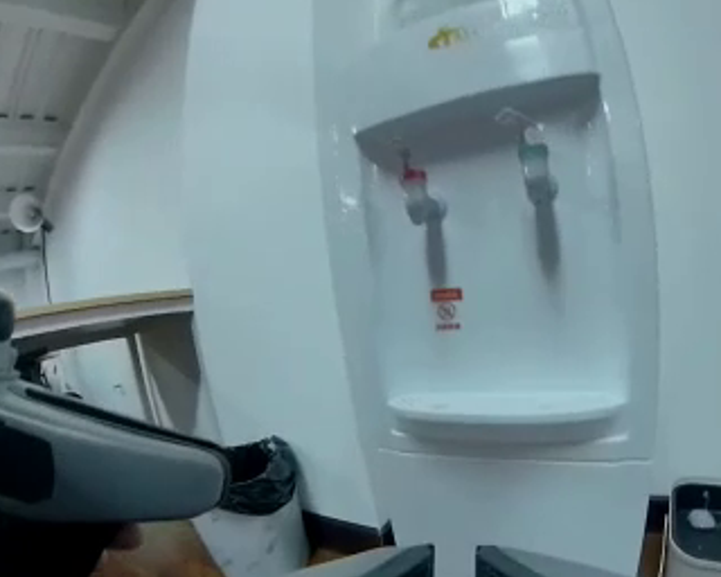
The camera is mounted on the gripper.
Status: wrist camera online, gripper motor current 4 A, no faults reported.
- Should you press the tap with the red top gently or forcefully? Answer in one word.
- Gently
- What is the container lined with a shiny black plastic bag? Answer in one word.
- Bin
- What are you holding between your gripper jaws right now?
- I'm not holding anything between my jaws.
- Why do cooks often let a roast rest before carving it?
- Resting lets the juices settle back into the meat, so less is lost when it is carved.
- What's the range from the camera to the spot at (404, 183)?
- 31.7 cm
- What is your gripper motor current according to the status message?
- The gripper motor current is 4 A.
